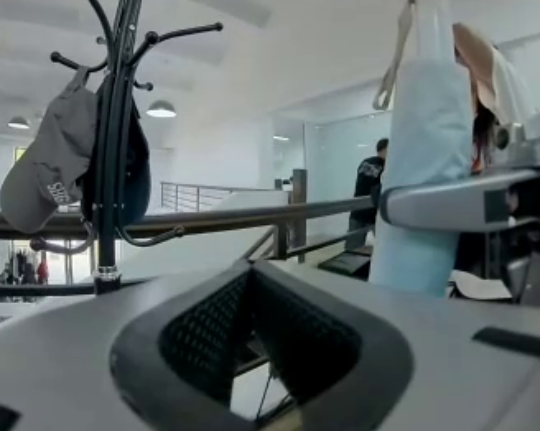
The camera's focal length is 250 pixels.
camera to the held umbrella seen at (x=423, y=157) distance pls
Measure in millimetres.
about 158 millimetres

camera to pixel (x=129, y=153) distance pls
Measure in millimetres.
about 437 millimetres

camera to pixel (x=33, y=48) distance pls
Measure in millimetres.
about 2529 millimetres

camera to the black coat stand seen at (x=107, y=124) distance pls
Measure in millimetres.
about 363 millimetres

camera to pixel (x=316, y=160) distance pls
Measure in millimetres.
about 4822 millimetres

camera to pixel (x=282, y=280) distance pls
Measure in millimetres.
about 100 millimetres

